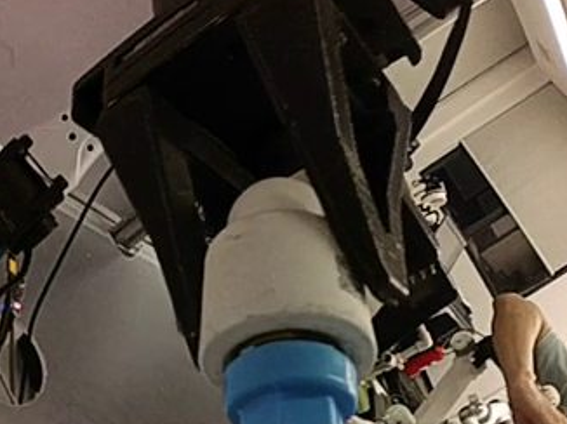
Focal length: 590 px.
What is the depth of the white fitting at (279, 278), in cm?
12.1
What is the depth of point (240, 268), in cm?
11.8
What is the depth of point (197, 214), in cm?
15.0
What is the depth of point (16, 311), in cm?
54.6
